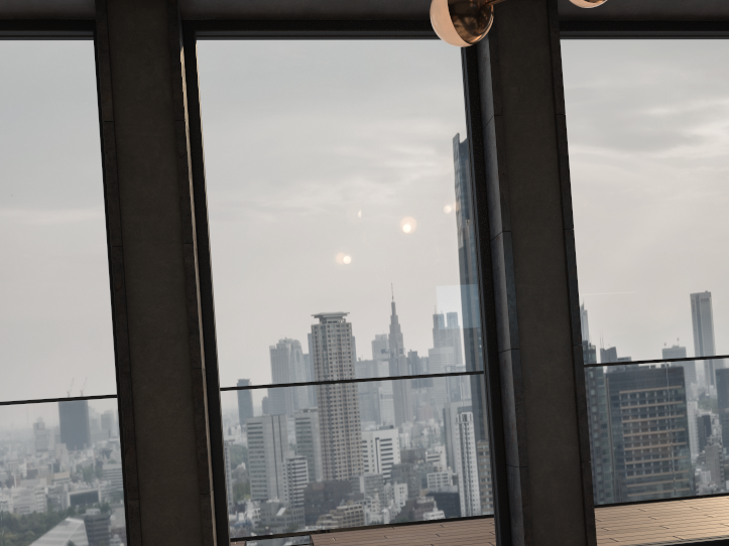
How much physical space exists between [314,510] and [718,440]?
2289mm

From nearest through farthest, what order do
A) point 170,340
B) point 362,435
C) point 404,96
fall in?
point 170,340 → point 362,435 → point 404,96

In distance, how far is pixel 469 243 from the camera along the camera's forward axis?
15.9 ft

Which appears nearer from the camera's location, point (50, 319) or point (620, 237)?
point (50, 319)

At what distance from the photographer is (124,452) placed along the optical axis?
4.44m

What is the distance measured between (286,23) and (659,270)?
94.7 inches

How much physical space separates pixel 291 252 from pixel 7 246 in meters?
1.40

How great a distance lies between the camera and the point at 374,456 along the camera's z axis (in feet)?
15.1

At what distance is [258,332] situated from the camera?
465 centimetres

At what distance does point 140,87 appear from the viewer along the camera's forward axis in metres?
4.51

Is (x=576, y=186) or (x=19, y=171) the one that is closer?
(x=19, y=171)

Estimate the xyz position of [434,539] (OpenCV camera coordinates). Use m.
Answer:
(0.36, 1.40, 4.57)

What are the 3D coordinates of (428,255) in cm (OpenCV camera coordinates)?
(34, -9, 481)

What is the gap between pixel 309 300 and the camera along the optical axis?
470cm

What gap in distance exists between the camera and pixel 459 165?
16.1 feet

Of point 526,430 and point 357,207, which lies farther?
point 357,207

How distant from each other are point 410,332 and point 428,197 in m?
0.73

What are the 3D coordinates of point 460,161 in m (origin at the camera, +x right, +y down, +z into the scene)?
(0.52, -0.59, 4.91)

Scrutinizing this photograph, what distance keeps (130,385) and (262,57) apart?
185 cm

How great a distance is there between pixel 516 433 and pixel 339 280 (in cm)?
123

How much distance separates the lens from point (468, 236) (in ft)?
15.9

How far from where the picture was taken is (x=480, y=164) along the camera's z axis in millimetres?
4875

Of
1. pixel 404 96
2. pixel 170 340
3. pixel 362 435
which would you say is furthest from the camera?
pixel 404 96
